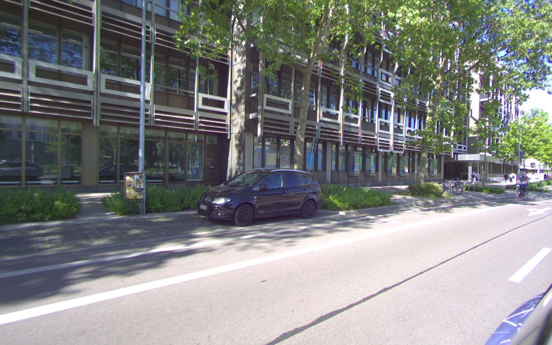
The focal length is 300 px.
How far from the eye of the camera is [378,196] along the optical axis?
538 inches

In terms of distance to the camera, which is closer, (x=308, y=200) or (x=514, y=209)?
(x=308, y=200)

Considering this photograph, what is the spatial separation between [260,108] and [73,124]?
9280mm

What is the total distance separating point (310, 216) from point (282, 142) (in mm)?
11334

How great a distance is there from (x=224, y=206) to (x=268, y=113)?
32.8 feet

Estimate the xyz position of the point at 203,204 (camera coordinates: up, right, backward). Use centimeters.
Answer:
(-87, -203, -852)

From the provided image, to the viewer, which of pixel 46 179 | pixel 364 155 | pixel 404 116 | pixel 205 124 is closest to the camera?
pixel 46 179

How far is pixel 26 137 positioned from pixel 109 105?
12.0 ft

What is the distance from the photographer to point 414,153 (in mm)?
32608

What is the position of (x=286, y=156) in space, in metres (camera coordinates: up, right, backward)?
(1.03, 0.65, -19.89)

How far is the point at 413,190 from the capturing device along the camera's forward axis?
1958 centimetres

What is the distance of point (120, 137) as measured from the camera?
50.6 ft

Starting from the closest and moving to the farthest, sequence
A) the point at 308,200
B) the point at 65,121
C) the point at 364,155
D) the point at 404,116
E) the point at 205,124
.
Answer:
1. the point at 308,200
2. the point at 65,121
3. the point at 205,124
4. the point at 364,155
5. the point at 404,116

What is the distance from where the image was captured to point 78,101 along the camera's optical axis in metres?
13.9

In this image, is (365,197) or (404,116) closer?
(365,197)

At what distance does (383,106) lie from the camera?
99.2ft

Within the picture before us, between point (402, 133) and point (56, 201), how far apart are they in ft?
88.5

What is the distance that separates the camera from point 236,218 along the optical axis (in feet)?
27.3

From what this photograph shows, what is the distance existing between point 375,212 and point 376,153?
15.5 meters

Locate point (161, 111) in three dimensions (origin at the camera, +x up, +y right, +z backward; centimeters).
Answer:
(324, -630, -1663)

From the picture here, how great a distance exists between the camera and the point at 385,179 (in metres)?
28.4

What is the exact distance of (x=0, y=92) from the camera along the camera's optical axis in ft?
37.6

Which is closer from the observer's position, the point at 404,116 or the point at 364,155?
the point at 364,155
